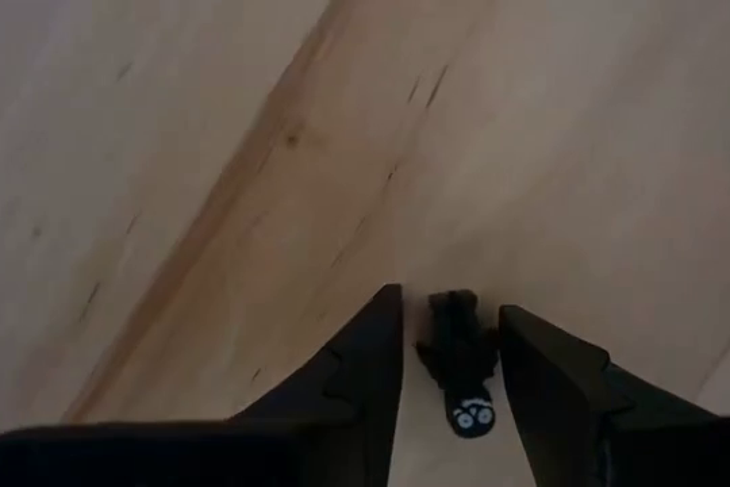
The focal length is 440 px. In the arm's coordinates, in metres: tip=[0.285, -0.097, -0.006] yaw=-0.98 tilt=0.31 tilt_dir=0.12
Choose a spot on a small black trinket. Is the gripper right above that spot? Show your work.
Small black trinket: pixel (456, 364)
Spot straight below the gripper: (460, 323)
Error right in the image ~ -0.002 m
Error up in the image ~ -0.010 m
Image right, in the arm's axes = (cos(yaw), sin(yaw)) = (cos(-0.98), sin(-0.98)) = (0.557, -0.830)
Image up, in the arm's axes = (-sin(yaw), cos(yaw)) = (0.830, 0.557)
Move = error right * image right + error up * image up = -0.002 * (0.557, -0.830) + (-0.010) * (0.830, 0.557) = (-0.009, -0.004) m
New position = tip + move = (0.285, -0.097) + (-0.009, -0.004) = (0.276, -0.101) m
Length of the move = sqrt((-0.009)**2 + (-0.004)**2) = 0.010 m
Lined up (within 0.02 m)? 0.010 < 0.02, so yes
